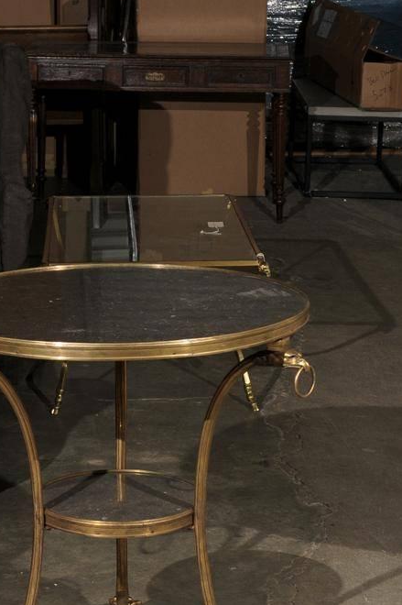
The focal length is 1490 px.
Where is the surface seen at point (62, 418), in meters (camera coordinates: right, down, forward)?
(-0.38, 0.32, 4.10)

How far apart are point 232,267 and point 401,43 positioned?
4.35 m

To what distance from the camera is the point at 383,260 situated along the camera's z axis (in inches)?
233

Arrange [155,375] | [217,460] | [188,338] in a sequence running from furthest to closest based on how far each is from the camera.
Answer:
1. [155,375]
2. [217,460]
3. [188,338]

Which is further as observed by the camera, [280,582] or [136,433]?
[136,433]

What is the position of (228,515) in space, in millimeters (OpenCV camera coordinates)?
(61, 477, 3401)

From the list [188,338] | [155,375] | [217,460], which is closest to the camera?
[188,338]

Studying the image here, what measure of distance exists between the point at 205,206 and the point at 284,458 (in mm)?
1307

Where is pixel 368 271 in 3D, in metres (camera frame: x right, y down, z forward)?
(0.64, -0.12, 5.76)

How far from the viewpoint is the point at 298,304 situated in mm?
2612

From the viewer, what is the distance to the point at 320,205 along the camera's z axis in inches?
275

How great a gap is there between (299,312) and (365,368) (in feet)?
6.61

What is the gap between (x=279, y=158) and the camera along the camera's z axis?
6488 mm

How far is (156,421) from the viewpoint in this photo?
405 centimetres

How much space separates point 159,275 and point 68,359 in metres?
0.58

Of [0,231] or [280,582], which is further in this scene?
[0,231]

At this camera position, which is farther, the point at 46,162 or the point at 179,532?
the point at 46,162

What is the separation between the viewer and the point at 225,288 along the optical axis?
277 cm

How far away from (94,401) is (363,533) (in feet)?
3.86

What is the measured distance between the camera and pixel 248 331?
2422mm

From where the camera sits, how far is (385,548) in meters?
3.25

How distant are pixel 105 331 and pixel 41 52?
429 centimetres

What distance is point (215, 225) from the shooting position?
14.9 ft
